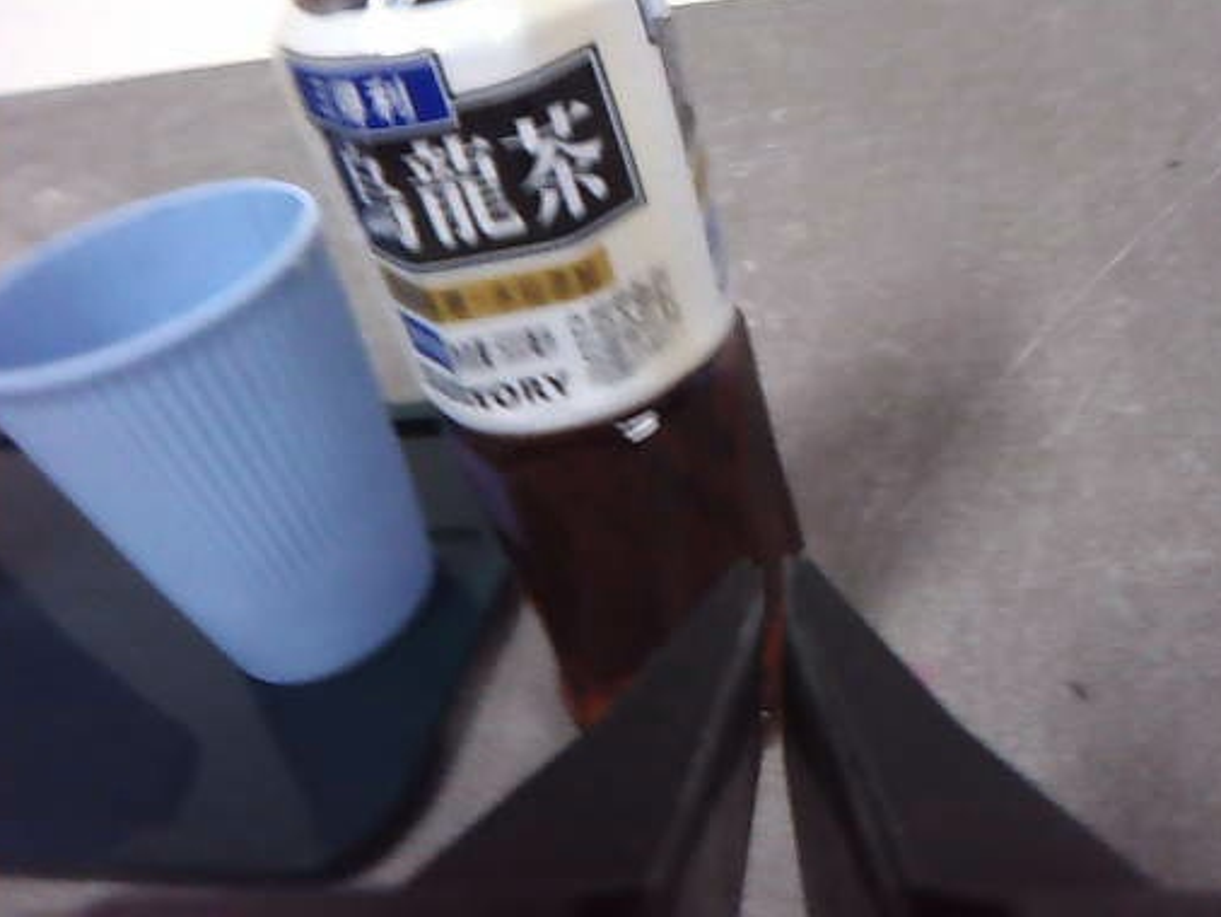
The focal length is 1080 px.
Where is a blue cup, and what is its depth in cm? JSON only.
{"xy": [172, 355], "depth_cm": 21.8}
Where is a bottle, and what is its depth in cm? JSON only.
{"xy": [483, 61], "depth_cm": 16.0}
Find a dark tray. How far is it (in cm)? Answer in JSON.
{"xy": [133, 758], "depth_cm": 26.3}
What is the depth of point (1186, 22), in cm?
52.7
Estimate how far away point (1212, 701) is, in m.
0.231
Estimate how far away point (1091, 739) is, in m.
0.229
